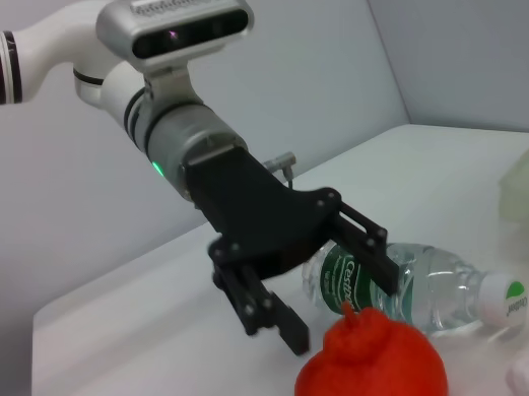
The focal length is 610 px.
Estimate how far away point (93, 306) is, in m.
0.74
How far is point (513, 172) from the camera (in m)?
0.51
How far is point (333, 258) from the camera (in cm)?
46.7
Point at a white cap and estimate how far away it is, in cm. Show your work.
Location: (502, 293)
Endpoints: (503, 274), (503, 327)
Apparent span = 327 - 274 = 53 px
Actual span ≈ 3.2 cm
Depth = focal length * actual span / apparent span = 610 * 3.2 / 53 = 36.8 cm
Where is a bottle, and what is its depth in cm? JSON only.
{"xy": [443, 293], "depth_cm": 40.2}
